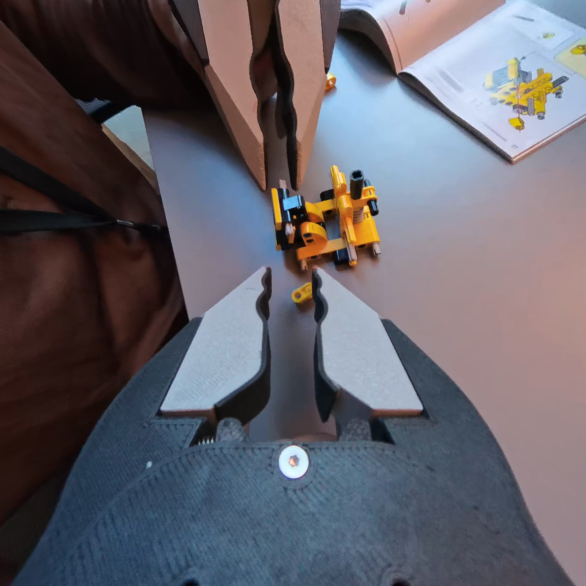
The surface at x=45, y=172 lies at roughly 21cm from the camera.
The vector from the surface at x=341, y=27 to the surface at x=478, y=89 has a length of 15cm.
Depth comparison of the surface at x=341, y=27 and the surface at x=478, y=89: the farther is the surface at x=341, y=27.
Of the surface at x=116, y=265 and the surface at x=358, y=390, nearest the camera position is the surface at x=358, y=390.
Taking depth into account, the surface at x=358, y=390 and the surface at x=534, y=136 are 21cm apart.
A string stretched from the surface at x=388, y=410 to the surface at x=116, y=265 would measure 28cm.
